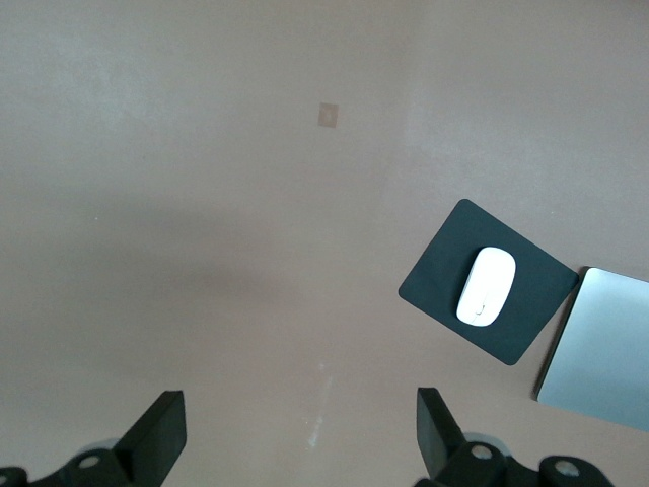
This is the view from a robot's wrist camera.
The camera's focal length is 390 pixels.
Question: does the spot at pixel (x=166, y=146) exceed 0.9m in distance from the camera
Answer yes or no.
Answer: No

